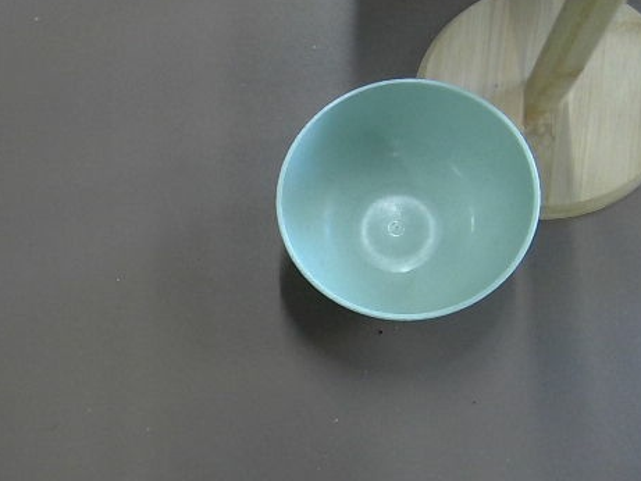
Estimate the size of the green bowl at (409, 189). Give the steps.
Real size ≈ 13.4 cm
Edge pixels: (277, 199), (540, 199)
Size in the image = 540 − 277 = 263 px
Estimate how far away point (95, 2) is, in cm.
46.4
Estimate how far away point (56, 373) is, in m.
0.412
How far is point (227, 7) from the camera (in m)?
0.444
